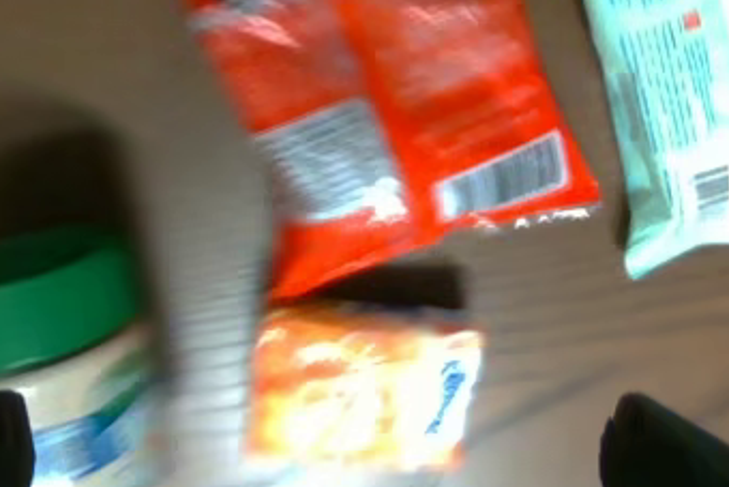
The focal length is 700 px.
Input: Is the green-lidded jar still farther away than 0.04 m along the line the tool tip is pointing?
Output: Yep
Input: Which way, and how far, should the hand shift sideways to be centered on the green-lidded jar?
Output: Left: 0.072 m
